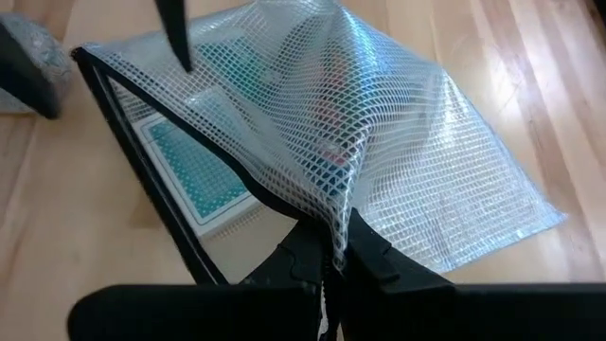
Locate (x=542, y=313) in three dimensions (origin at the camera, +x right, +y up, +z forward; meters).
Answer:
(0.028, -0.017, 0.035)

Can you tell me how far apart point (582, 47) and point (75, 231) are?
1.577ft

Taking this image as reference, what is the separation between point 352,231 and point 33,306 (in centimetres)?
21.6

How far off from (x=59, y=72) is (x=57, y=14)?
0.093 metres

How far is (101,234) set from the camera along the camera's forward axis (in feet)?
0.671

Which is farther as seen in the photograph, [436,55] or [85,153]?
[436,55]

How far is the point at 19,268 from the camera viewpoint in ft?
0.631

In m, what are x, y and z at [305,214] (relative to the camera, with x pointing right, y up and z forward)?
(0.002, -0.013, 0.093)

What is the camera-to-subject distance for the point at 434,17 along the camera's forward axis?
0.304 metres

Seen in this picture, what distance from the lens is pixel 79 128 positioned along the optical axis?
0.228 m

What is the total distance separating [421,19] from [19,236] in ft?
1.225

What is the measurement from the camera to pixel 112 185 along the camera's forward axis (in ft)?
0.709

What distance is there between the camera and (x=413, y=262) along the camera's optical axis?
6.6 cm

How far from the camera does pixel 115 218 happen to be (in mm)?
209

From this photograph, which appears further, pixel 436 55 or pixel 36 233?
pixel 436 55

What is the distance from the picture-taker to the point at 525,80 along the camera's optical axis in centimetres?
28.8

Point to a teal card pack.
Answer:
[190,165]
